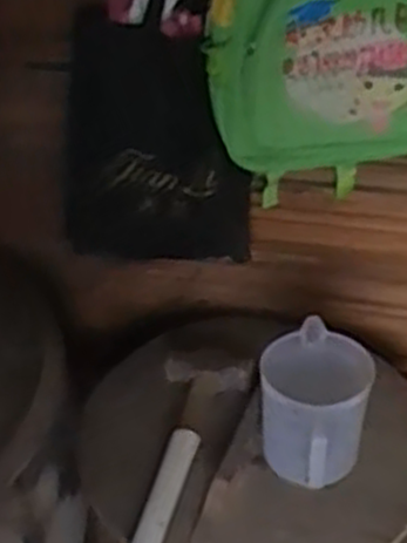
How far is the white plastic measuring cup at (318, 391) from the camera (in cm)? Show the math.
Edges: (317, 316), (317, 489)
Actual size ≈ 20.5 cm
Apparent size = 489 − 316 = 173 px
Focal length ≈ 900 px
Depth = focal length × actual size ÷ apparent size = 900 × 20.5 ÷ 173 = 106.6 cm
